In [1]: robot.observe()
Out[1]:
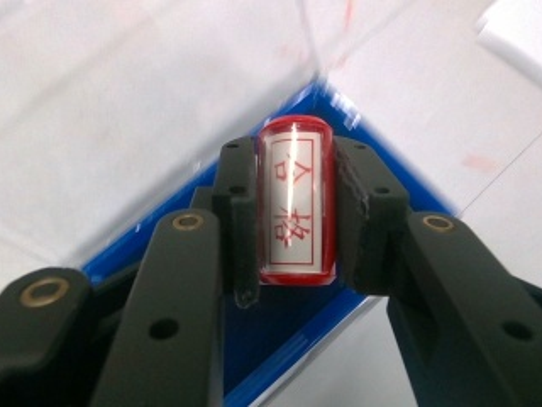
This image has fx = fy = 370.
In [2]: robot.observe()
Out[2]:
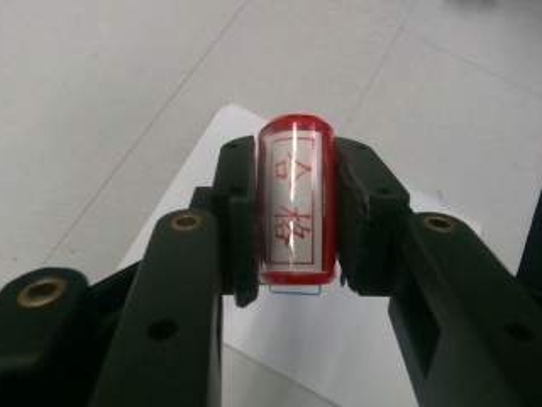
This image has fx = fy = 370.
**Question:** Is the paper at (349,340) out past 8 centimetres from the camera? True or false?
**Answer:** true

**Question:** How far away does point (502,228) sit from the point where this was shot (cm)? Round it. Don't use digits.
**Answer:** nineteen centimetres

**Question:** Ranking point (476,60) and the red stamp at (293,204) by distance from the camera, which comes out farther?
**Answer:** point (476,60)

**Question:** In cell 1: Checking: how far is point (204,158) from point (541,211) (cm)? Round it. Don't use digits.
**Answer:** fifteen centimetres

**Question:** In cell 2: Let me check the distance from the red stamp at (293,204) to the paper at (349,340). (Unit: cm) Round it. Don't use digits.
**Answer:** nine centimetres

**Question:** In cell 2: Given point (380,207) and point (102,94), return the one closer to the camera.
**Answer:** point (380,207)

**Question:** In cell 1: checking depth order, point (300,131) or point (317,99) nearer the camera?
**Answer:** point (300,131)

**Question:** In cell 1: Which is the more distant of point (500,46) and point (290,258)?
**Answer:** point (500,46)

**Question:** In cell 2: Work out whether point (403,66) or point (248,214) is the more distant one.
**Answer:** point (403,66)

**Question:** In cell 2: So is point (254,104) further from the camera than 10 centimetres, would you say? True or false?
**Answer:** true

